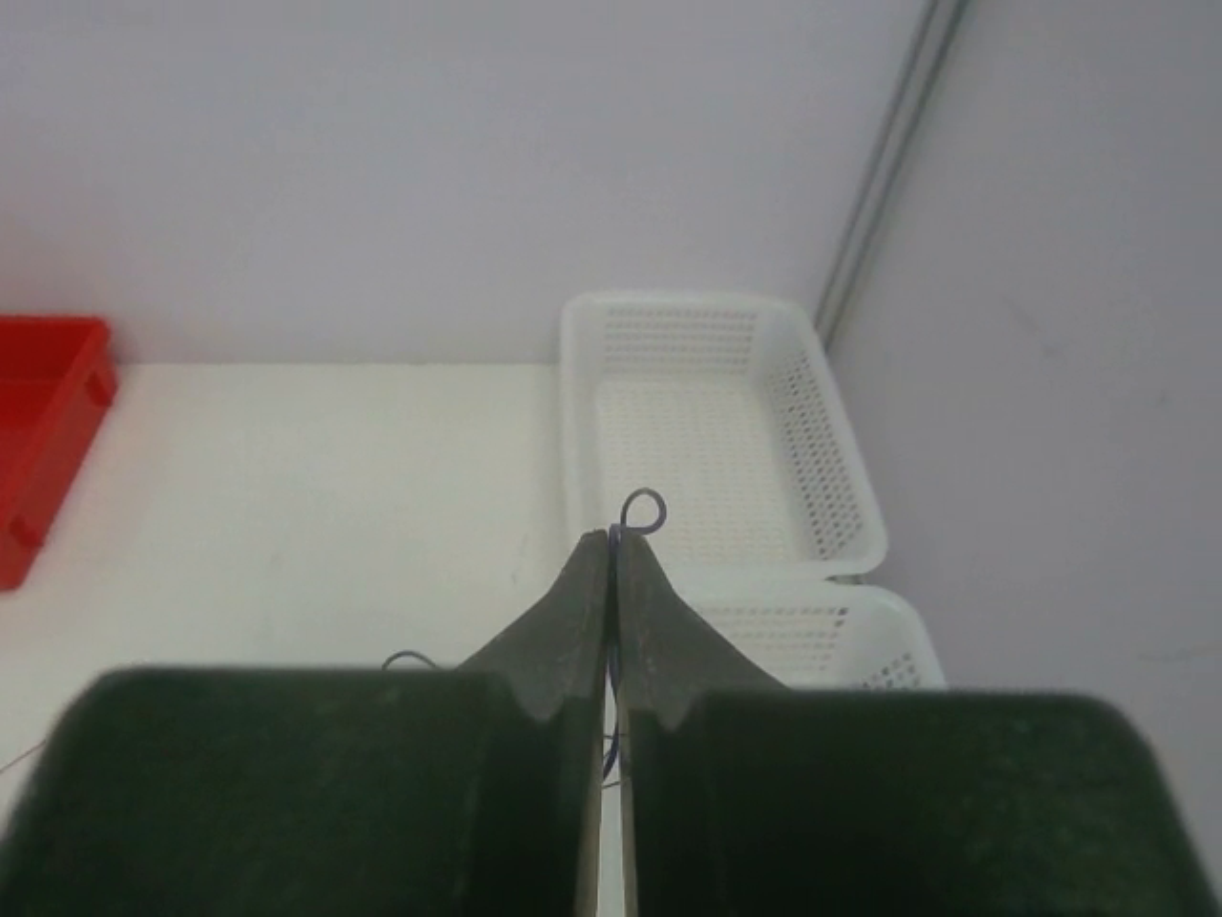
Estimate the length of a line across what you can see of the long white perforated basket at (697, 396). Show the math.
True size: about 28.3 cm
Edge pixels: (562, 434), (852, 434)
Size in pixels = 852 - 562 = 290 px
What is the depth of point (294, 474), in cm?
75.2
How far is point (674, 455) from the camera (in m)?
0.814
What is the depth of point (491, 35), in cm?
61.5
